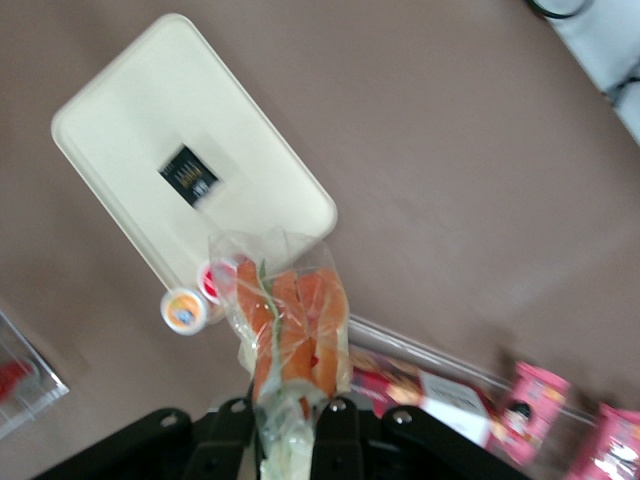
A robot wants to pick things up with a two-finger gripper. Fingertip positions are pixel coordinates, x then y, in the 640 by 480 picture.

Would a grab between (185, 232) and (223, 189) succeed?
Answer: No

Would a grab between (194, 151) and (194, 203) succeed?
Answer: No

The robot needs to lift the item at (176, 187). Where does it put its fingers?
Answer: [[177, 196], [212, 158]]

